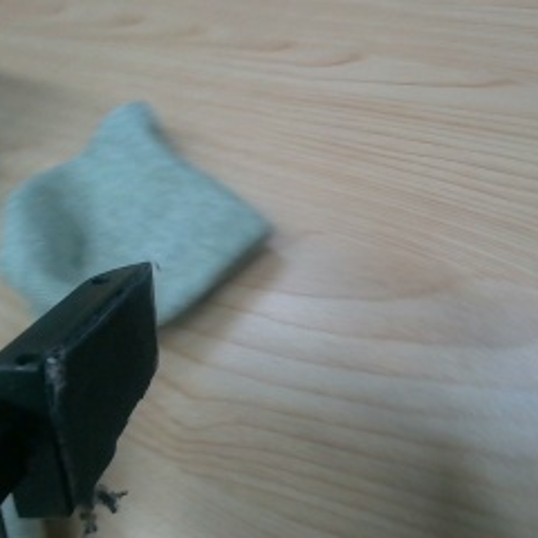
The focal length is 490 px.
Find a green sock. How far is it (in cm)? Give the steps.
Pixel: (126, 220)
Edges: (32, 305), (197, 170)
Size in pixels = √((197 − 32)² + (305 − 170)²) = 213 px
Physical size ≈ 6.5 cm
Distance = focal length × physical size ÷ size in pixels = 490 × 6.5 ÷ 213 = 15.0 cm
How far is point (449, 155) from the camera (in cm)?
18.6
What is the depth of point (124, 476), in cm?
13.5
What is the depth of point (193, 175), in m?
0.163
